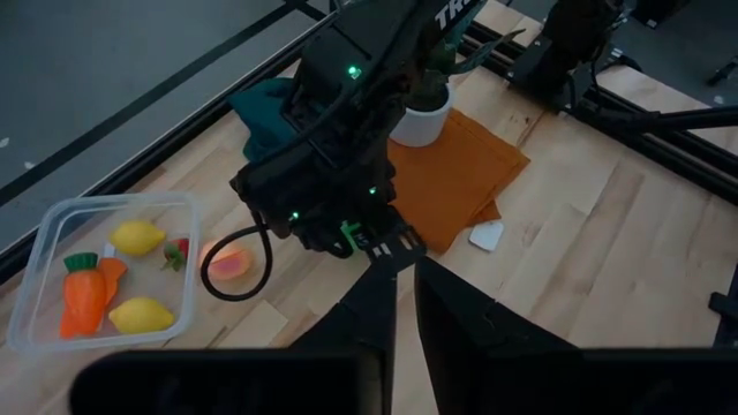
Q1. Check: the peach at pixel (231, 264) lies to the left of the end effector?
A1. Yes.

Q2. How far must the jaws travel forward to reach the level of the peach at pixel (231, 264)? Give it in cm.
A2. Approximately 29.3 centimeters.

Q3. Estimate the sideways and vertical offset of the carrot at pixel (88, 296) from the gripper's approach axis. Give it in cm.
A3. Left by 32.6 centimeters, down by 17.4 centimeters.

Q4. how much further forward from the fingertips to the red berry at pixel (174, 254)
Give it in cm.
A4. Approximately 31.4 centimeters.

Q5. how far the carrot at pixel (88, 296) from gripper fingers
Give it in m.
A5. Approximately 0.450 meters.

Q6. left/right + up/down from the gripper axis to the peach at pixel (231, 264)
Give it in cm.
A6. Left by 17.6 centimeters, down by 15.3 centimeters.

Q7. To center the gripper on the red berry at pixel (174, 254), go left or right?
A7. Left.

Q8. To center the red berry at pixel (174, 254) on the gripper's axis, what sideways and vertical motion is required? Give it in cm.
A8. Left by 25.4 centimeters, down by 15.0 centimeters.

